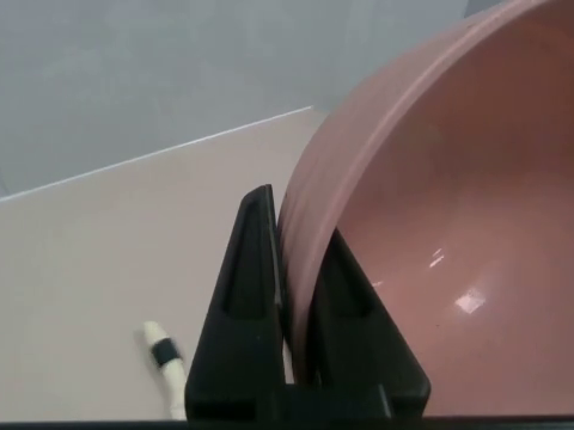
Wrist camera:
Prompt: Which sits further from the lens, the spot at x=360, y=61 or the spot at x=429, y=159?
Response: the spot at x=360, y=61

Prompt: Checking: how far is the spot at x=55, y=22 from my camera right now?
Response: 45.5 cm

Prompt: How far back from the lens is the spot at x=138, y=102?
Response: 59.0 cm

Prompt: Out of the spot at x=386, y=80 and the spot at x=98, y=42, which one is the farther away?
Response: the spot at x=98, y=42

